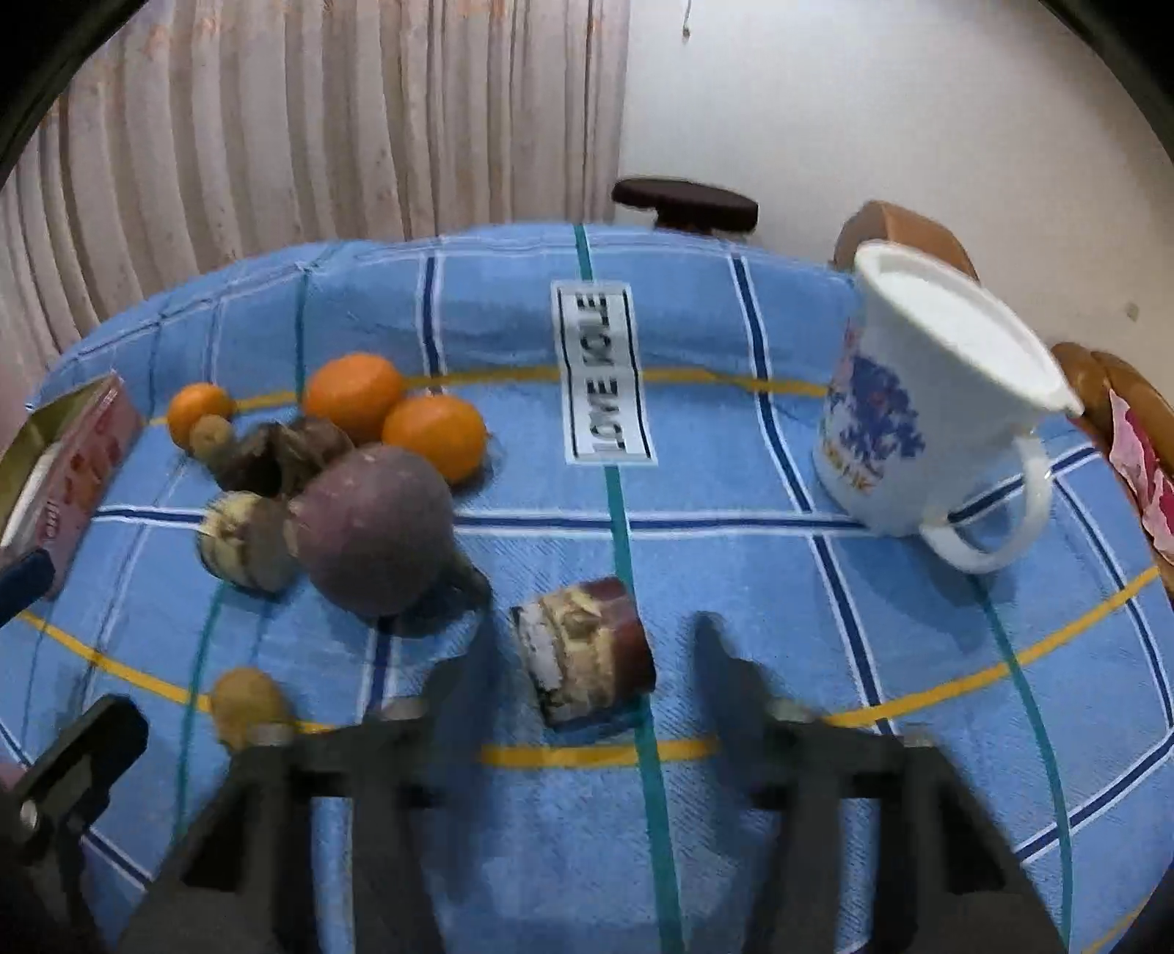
the cut fruit chunk at [584, 653] width estimate:
0.029 m
real distance the cut fruit chunk at [584, 653] to the cloth at [733, 845]:
0.069 m
camera depth of the cut fruit chunk at [584, 653]:
0.099 m
